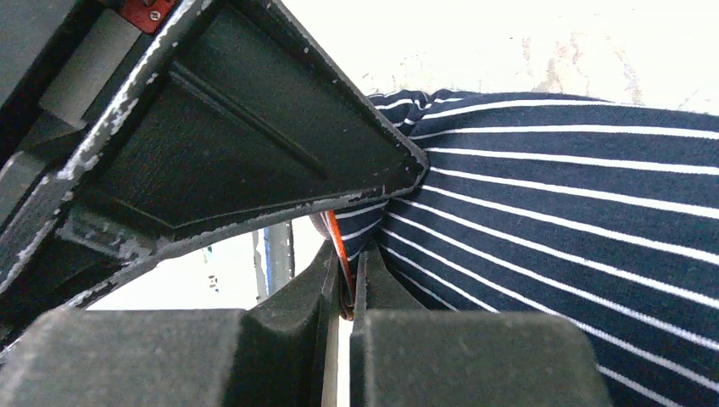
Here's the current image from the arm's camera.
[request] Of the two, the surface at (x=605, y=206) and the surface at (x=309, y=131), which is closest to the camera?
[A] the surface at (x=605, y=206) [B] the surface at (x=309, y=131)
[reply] A
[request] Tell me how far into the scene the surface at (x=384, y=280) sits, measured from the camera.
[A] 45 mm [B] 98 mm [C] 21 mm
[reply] B
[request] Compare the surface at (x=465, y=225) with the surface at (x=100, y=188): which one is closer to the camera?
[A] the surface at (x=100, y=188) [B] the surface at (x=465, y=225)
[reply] A
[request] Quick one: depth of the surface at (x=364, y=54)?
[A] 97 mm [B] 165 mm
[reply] B
